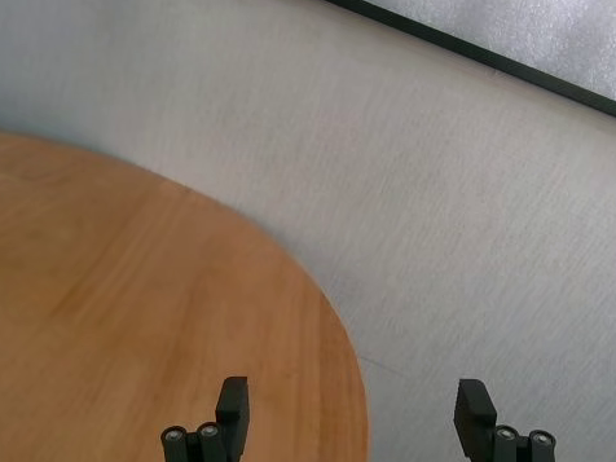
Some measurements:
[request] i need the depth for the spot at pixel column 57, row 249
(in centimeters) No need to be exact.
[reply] about 42 centimeters
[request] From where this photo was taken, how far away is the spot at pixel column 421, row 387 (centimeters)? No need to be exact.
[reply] about 61 centimeters
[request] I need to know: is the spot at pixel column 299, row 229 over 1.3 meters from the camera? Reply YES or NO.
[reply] NO
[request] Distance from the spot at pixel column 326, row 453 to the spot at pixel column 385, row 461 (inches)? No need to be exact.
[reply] about 15 inches
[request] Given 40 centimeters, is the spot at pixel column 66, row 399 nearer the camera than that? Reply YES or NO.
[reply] YES
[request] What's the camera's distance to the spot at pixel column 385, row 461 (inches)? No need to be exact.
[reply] about 26 inches
